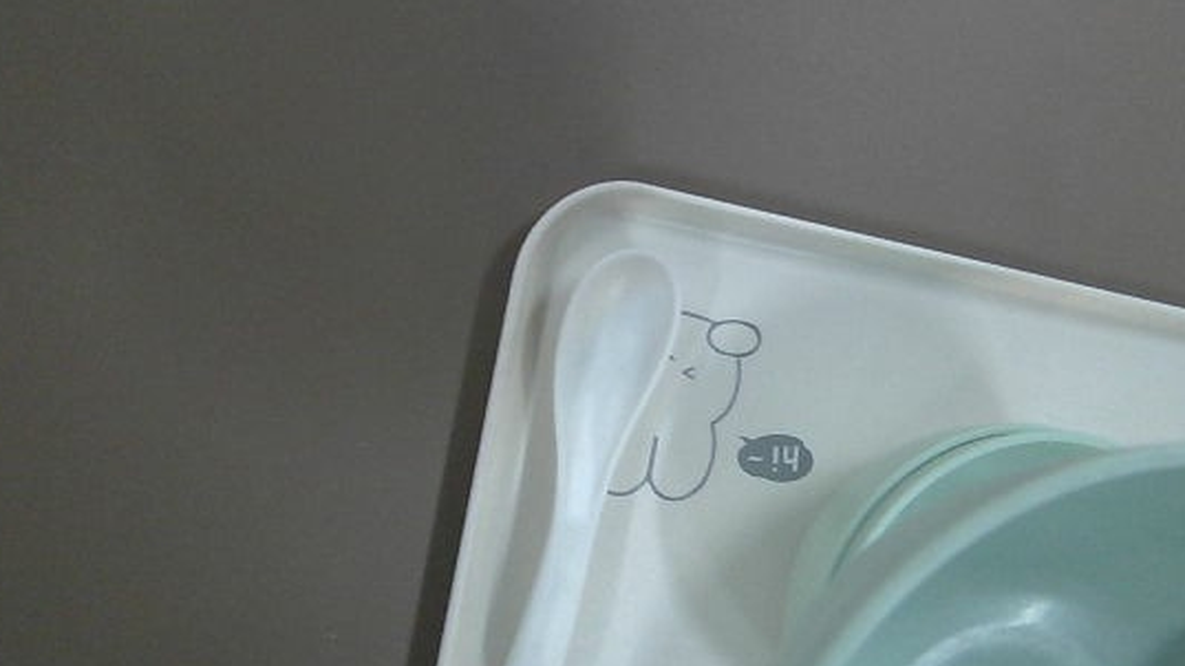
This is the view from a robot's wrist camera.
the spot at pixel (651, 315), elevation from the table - 1.9 centimeters
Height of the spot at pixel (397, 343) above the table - 0.0 centimeters
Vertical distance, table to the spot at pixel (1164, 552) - 16.6 centimeters
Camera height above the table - 31.6 centimeters
